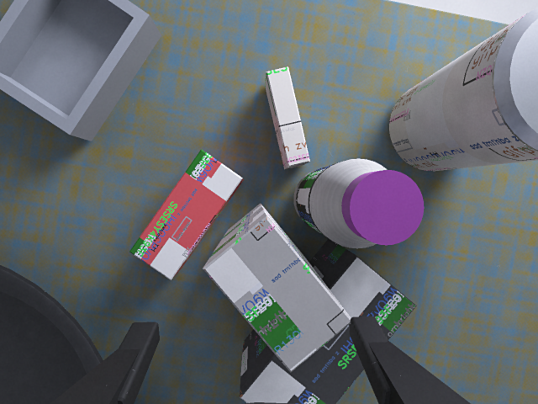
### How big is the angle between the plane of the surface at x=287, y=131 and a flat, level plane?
approx. 0 deg

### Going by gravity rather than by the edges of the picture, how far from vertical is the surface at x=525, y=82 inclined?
approx. 90 deg

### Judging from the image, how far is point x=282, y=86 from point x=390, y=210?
approx. 5.0 in

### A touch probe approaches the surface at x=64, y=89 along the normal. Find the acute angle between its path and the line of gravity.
approx. 0 deg

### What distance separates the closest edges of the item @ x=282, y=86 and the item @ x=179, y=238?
approx. 1.2 in

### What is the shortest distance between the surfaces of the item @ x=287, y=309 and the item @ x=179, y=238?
approx. 0.5 in

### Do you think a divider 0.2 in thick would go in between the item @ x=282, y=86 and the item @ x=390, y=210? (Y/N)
Y

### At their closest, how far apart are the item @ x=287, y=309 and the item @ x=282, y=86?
approx. 1.2 in

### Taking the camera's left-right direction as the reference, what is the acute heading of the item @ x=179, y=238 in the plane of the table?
approx. 55 deg

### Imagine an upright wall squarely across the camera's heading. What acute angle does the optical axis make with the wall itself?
approx. 3 deg

